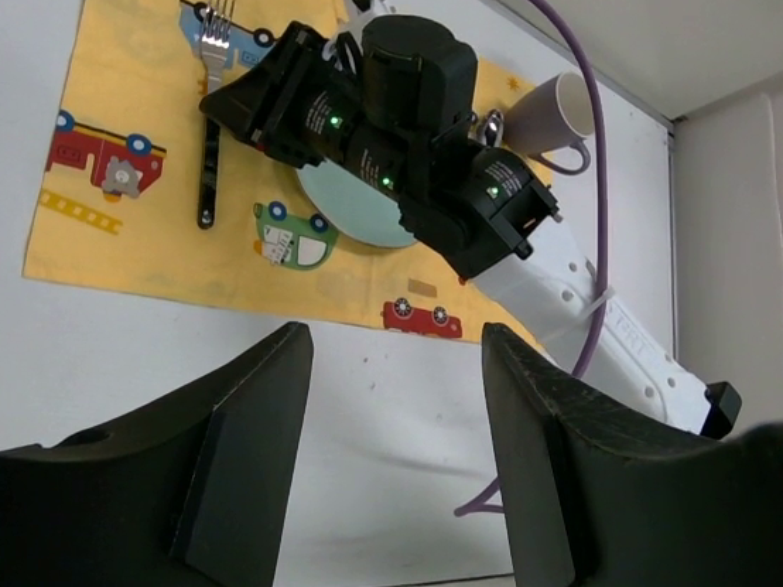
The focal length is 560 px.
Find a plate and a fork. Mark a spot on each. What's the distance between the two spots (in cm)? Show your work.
Plate: at (359, 211), depth ~ 55.0 cm
Fork: at (221, 6), depth ~ 50.3 cm
Offset in the image plane ~ 22.0 cm
Depth offset = 55.0 - 50.3 = 4.7 cm
Distance = sqrt(offset in the image plane**2 + depth offset**2) = sqrt(22.0**2 + 4.7**2) = 22.5 cm
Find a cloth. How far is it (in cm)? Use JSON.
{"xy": [115, 228], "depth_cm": 42.4}
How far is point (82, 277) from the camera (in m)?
0.406
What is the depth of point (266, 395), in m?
0.107
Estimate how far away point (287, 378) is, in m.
0.124
